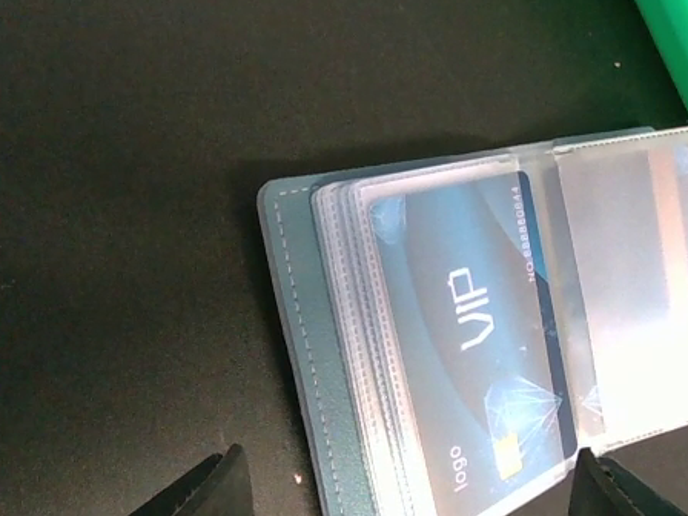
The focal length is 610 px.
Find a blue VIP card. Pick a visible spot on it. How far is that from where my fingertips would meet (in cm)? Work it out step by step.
Where the fingertips would meet: pixel (412, 486), depth ≈ 9.6 cm
Blue VIP card: pixel (456, 243), depth ≈ 15.5 cm
Forward = object depth - fingertip depth = 15.5 - 9.6 = 5.9 cm
Right of the fingertips ≈ 1.2 cm
Down from the fingertips ≈ -4.2 cm
Straight-line distance = √(forward² + right² + down²) = √(5.9² + 1.2² + (-4.2)²) = 7.3 cm
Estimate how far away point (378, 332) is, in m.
0.143
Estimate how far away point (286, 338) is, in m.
0.141
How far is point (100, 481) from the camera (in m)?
0.120
